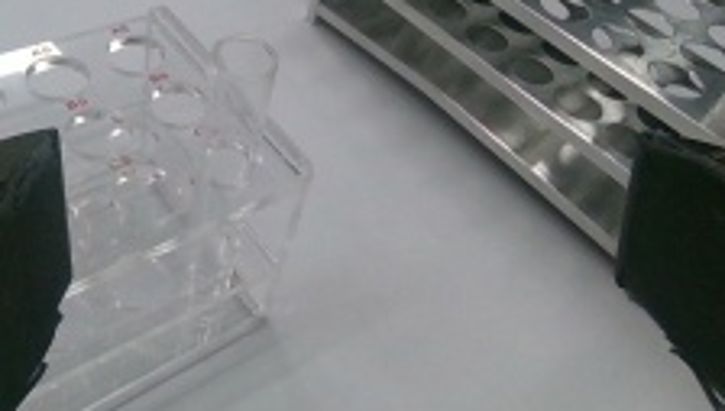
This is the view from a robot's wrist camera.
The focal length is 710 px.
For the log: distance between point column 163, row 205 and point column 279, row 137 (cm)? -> 3.8 cm
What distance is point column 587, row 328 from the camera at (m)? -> 0.267 m
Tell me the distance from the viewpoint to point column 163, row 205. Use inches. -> 6.5 in
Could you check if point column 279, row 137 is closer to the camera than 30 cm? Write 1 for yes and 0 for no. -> 1
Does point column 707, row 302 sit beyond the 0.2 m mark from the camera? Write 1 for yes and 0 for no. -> 0
